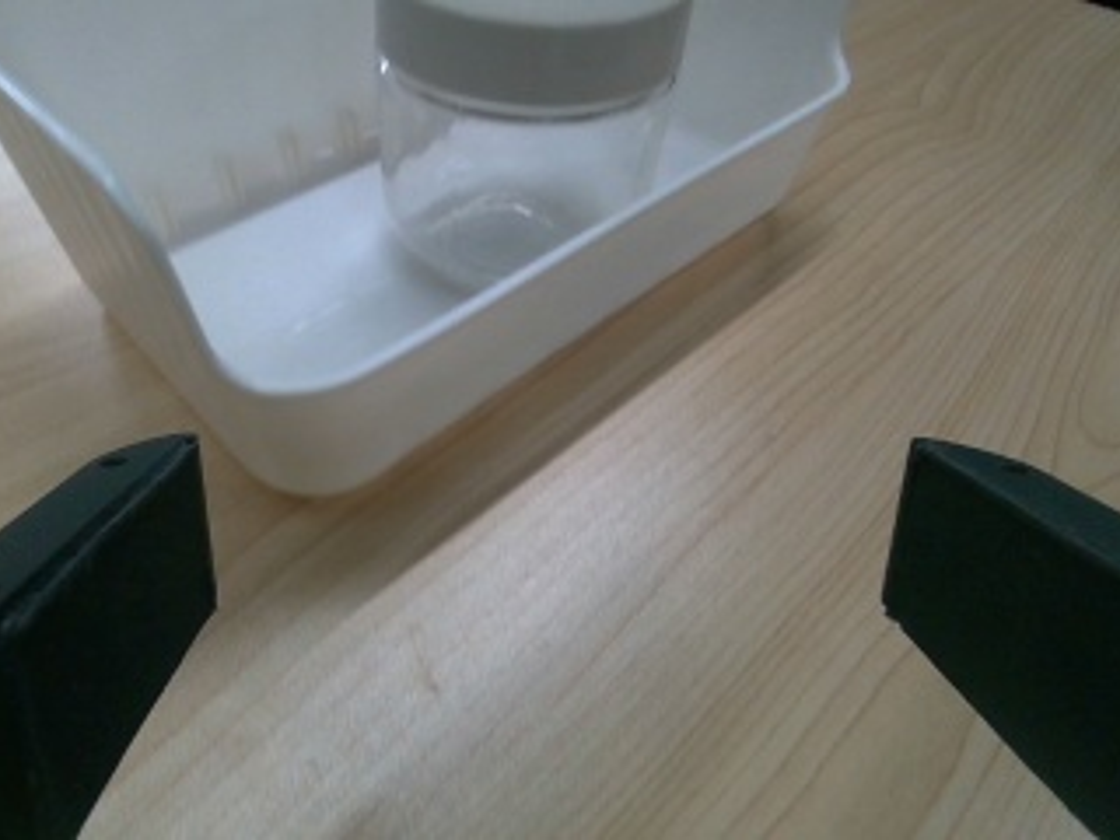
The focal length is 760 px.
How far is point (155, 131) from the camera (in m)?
0.23
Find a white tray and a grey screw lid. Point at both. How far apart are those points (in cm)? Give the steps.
White tray: pixel (180, 113), depth ≈ 23.3 cm
Grey screw lid: pixel (526, 54), depth ≈ 16.3 cm
Gap in the image plane ≈ 10.4 cm
Depth gap = 23.3 - 16.3 = 7.0 cm
Distance = sqrt(gap in the image plane^2 + depth gap^2) = sqrt(10.4^2 + 7.0^2) = 12.5 cm
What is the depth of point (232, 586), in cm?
17.7
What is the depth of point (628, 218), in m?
0.18
